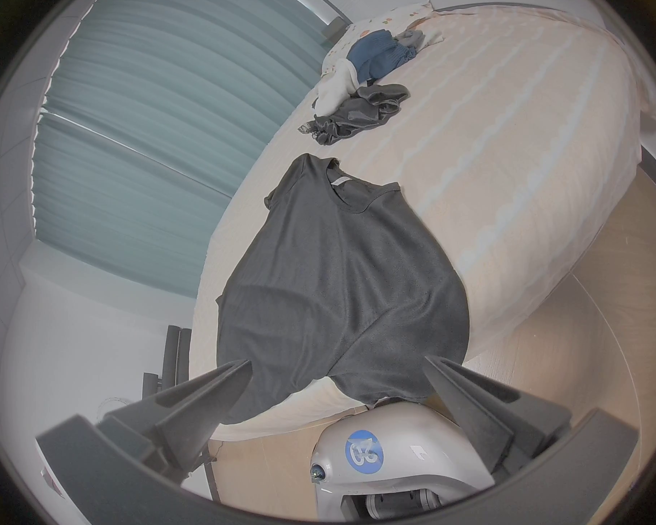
Input: Pick the nearer of the point at (457,192) and the point at (313,404).
Output: point at (457,192)
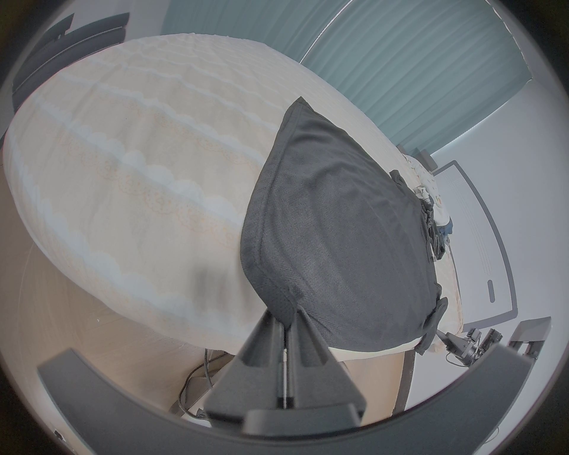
Input: Pick the nearer of the point at (253,278) and the point at (273,185).
Output: point at (253,278)
